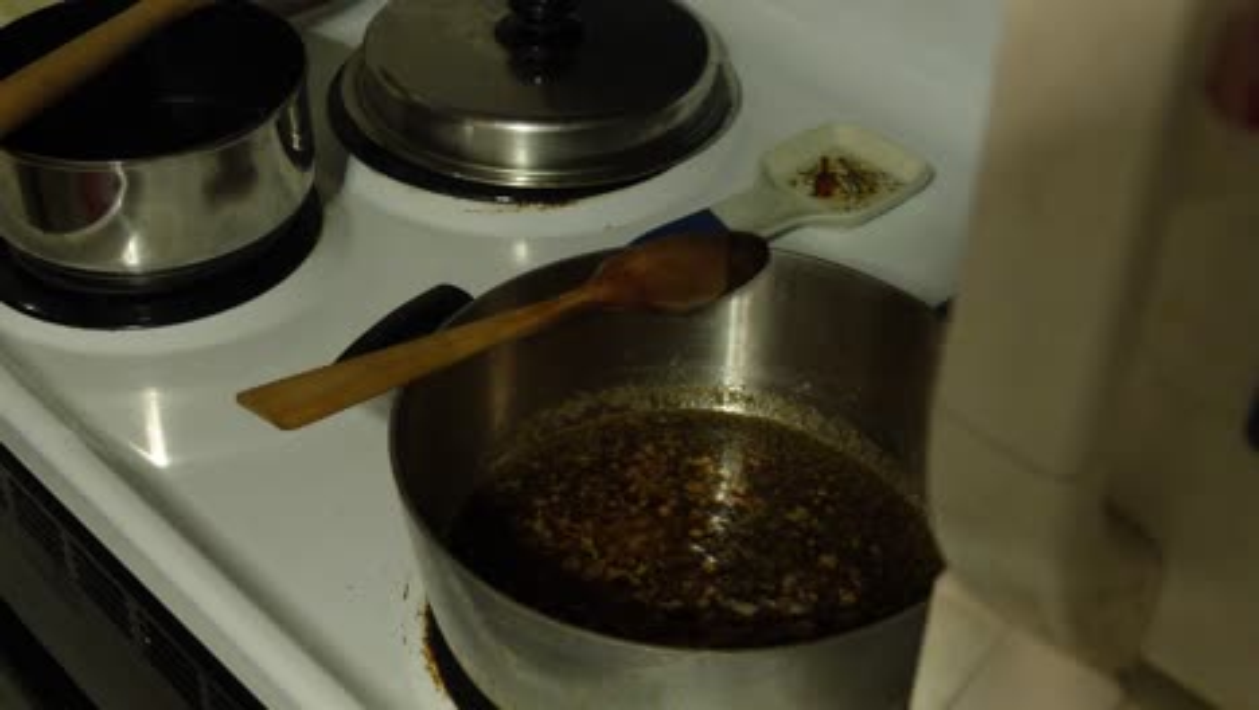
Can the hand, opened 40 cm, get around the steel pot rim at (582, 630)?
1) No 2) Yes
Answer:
2
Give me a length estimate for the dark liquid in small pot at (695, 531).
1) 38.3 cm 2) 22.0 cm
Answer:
2
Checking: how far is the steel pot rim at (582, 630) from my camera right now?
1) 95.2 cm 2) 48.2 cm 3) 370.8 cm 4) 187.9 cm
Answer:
1
